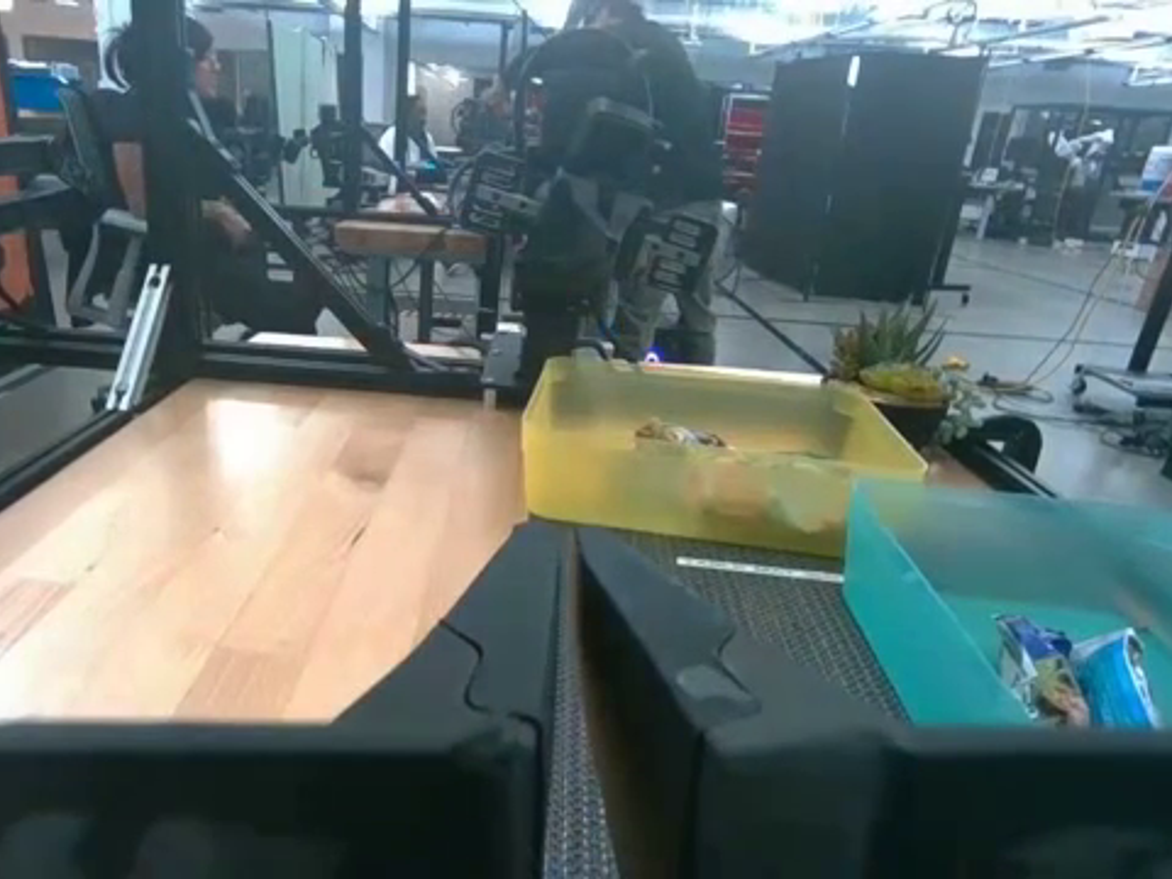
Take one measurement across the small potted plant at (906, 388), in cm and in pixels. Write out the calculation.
Real span ≈ 11.8 cm
Edge pixels: (873, 320), (932, 441)
Span in pixels = √((932 − 873)² + (441 − 320)²) = 135 px
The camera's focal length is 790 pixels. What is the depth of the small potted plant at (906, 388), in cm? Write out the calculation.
Distance = focal length × real span / span in pixels = 790 × 11.8 / 135 = 69.1 cm
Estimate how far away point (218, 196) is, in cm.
71.8
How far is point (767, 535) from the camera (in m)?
0.507
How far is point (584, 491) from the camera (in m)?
0.520
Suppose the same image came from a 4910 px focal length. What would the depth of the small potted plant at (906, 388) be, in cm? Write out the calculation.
Distance = focal length × real span / span in pixels = 4910 × 11.8 / 135 = 429.2 cm
